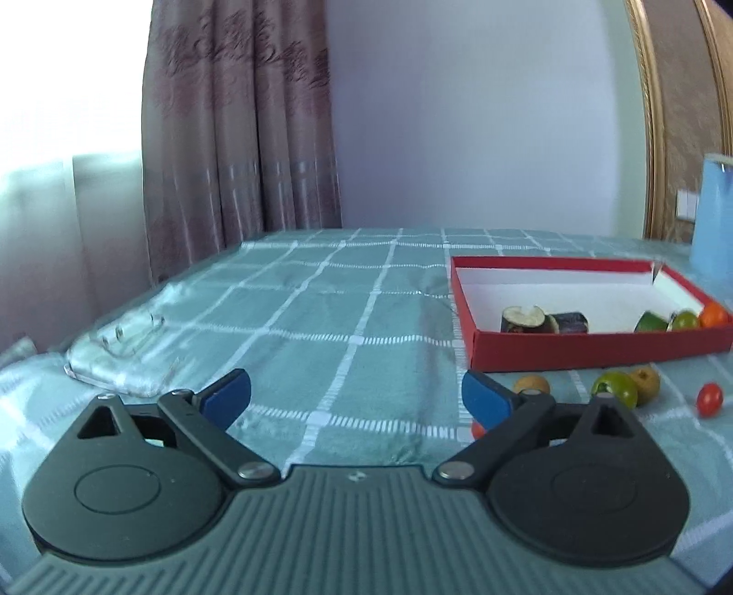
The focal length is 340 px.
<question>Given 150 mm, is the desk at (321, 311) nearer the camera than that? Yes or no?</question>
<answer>no</answer>
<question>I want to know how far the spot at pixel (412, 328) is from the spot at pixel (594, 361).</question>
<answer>~164 mm</answer>
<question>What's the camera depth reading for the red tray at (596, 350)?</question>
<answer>~209 mm</answer>
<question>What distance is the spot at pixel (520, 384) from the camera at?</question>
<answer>~188 mm</answer>
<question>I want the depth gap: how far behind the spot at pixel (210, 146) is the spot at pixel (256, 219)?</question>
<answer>~181 mm</answer>
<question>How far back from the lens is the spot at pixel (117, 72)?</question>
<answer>~611 mm</answer>
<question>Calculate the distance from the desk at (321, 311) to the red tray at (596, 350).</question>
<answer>~262 mm</answer>
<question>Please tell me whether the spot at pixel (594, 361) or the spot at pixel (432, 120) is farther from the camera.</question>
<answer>the spot at pixel (432, 120)</answer>
